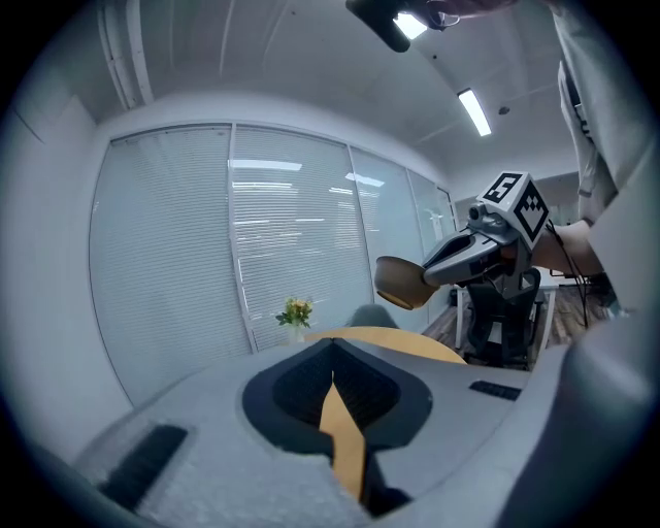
Operator: I need to know which of pixel (291, 160) and pixel (407, 161) is farther from the camera.
Robot: Pixel (407, 161), it's more distant.
Operator: Quick one: depth of pixel (361, 195)?
Robot: Estimated at 141.5 cm.
Operator: Let me know the depth of pixel (262, 204).
Robot: Pixel (262, 204) sits about 96.9 cm away.
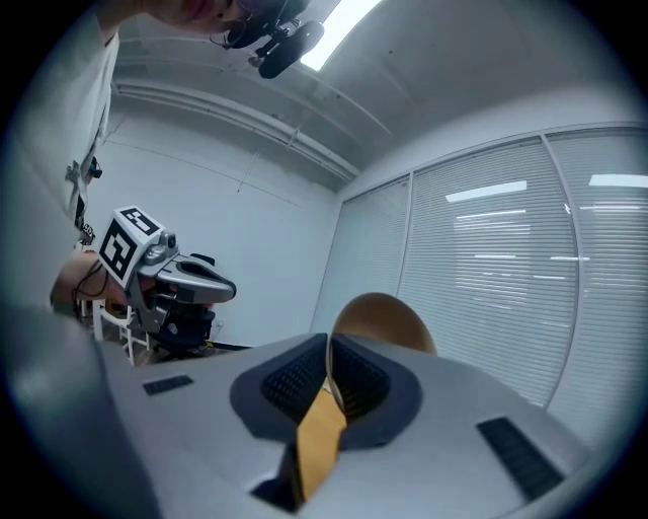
Operator: I need to know which of pixel (211, 147) and pixel (330, 126) is farther from the camera.
Robot: Pixel (330, 126), it's more distant.
Operator: Quick one: depth of pixel (365, 233)?
Robot: Estimated at 152.7 cm.
Operator: Let me know the depth of pixel (290, 254).
Robot: Pixel (290, 254) sits about 196.2 cm away.
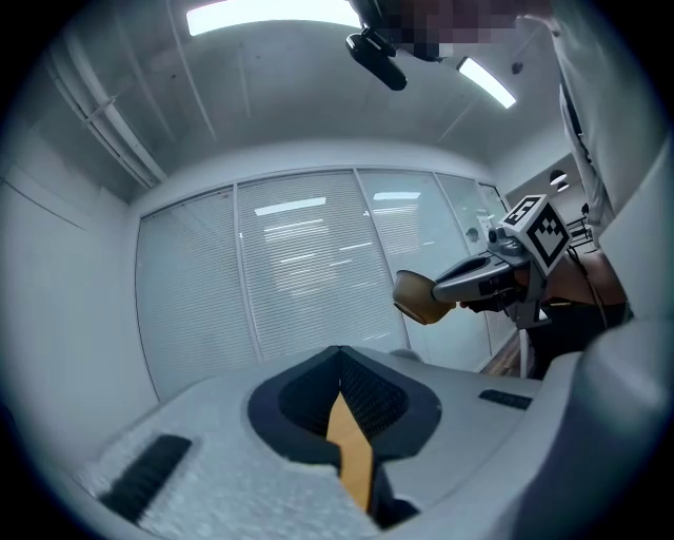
Operator: I need to know which of pixel (193, 264) and pixel (404, 189) is farther from the camera.
Robot: Pixel (404, 189), it's more distant.
Operator: Quick one: depth of pixel (230, 212)?
Robot: Estimated at 107.9 cm.
Operator: Let me know the depth of pixel (462, 327).
Robot: Pixel (462, 327) sits about 124.5 cm away.
